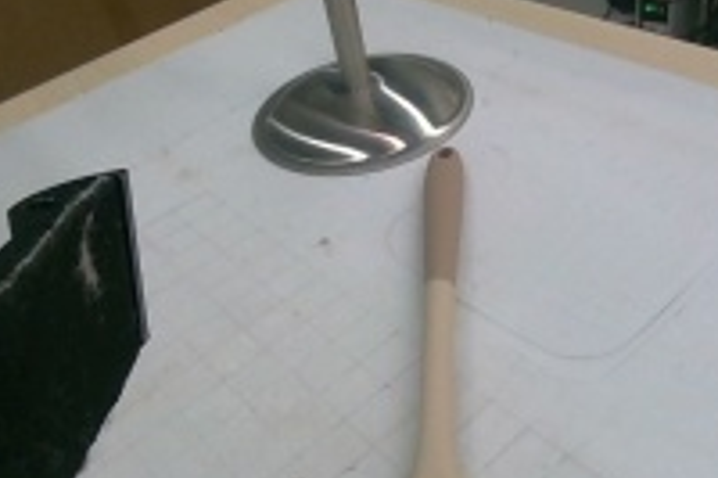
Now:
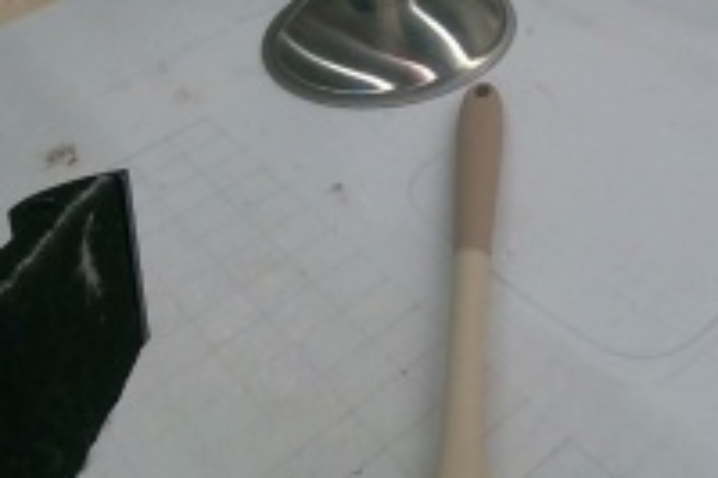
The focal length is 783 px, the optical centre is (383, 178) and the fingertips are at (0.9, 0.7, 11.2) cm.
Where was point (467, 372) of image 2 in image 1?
[438, 380]
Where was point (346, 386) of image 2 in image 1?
[338, 401]
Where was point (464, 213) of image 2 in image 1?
[432, 252]
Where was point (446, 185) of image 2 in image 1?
[417, 232]
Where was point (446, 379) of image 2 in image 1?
[422, 387]
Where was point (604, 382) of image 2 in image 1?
[556, 380]
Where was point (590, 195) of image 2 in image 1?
[540, 233]
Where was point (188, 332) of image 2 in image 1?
[199, 367]
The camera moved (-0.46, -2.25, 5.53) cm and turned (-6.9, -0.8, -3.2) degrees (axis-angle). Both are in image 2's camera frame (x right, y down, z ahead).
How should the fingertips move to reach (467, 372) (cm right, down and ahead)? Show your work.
In image 1: (438, 380)
Lens distortion: small
Corrected for the turn = (438, 380) rotated by (6.9, 0.8, 3.2) degrees = (439, 285)
Shift in y = 285 - 372 = -87 px
Pixels from centre = 285 - 178 = 107 px
Depth = (focal length * move down - pixels from centre * move ahead) / shift = (783 * (-2.25) - 107 * 5.53) / (-87) = (-1761.75 - 591.71) / (-87) = -2353.46 / (-87) = 27.1 cm
Right of the camera = (x - centre x) * depth / focal length = (467 - 383) * 27.1 / 783 = 2.9 cm
Down from the camera = (y - centre y) * depth / focal length = (372 - 178) * 27.1 / 783 = 6.7 cm
Offset = (right, down, depth) - fingertips = (2.9, 6.7, 27.1) - (0.9, 0.7, 11.2) = (2.0, 6.0, 15.9) cm
Between the fingers? no
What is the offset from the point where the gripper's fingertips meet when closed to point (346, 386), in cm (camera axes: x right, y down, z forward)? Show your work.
In image 1: (338, 401)
Lens distortion: small
Corrected for the turn = (338, 401) rotated by (6.9, 0.8, 3.2) degrees = (341, 299)
Shift in y = 299 - 386 = -87 px
Pixels from centre = 299 - 178 = 121 px
Depth = (focal length * move down - pixels from centre * move ahead) / shift = (783 * (-2.25) - 121 * 5.53) / (-87) = (-1761.75 - 669.13) / (-87) = -2430.88 / (-87) = 27.9 cm
Right of the camera = (x - centre x) * depth / focal length = (346 - 383) * 27.9 / 783 = -1.3 cm
Down from the camera = (y - centre y) * depth / focal length = (386 - 178) * 27.9 / 783 = 7.4 cm
Offset = (right, down, depth) - fingertips = (-1.3, 7.4, 27.9) - (0.9, 0.7, 11.2) = (-2.2, 6.7, 16.7) cm
Between the fingers? no
